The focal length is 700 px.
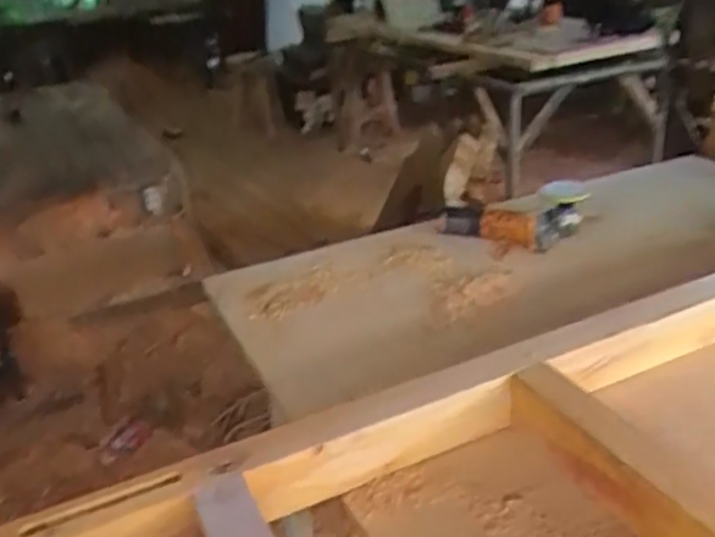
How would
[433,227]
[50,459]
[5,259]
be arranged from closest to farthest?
1. [433,227]
2. [50,459]
3. [5,259]

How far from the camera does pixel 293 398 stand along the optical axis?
101.9 centimetres

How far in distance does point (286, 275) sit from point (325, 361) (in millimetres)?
234

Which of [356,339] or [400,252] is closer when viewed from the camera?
[356,339]

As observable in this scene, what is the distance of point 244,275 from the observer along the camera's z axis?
119.9 cm

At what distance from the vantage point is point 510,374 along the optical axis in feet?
2.639

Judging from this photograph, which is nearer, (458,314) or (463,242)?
(458,314)

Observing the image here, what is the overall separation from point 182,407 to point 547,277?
142.1cm

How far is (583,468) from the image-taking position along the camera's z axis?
2.368ft

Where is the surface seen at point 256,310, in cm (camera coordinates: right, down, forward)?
(-15.9, 6.6, 110.6)

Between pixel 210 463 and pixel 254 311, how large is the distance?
421mm

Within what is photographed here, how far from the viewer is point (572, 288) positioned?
1211 millimetres

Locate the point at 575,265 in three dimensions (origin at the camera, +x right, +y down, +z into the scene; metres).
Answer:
(0.371, -0.005, 1.194)

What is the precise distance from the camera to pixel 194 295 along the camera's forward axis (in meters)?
2.508

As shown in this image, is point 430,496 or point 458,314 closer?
point 430,496

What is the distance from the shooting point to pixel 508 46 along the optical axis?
8.799 feet

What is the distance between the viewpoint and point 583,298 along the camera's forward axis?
1221 millimetres

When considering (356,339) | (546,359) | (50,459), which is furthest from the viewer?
(50,459)

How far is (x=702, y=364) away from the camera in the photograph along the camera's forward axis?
91.0 centimetres

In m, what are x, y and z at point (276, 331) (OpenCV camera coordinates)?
(-0.126, 0.098, 1.089)

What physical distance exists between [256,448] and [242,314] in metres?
0.408

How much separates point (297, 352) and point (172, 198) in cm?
156.9

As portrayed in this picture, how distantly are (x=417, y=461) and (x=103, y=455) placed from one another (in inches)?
59.08
